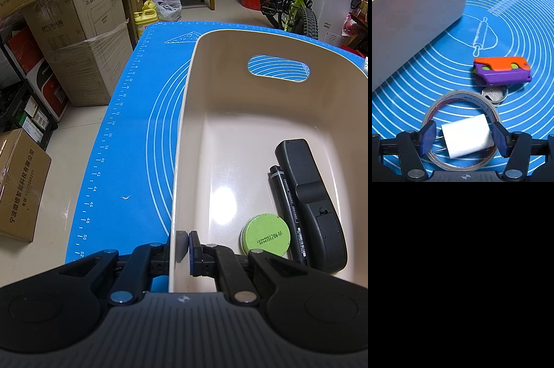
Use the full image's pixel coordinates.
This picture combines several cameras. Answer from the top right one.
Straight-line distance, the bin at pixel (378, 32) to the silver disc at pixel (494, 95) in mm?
147
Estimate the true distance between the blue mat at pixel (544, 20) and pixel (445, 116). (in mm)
270
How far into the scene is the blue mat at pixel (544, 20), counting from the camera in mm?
286
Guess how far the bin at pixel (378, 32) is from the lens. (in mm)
124
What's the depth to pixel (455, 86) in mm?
207
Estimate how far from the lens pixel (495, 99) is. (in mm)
200
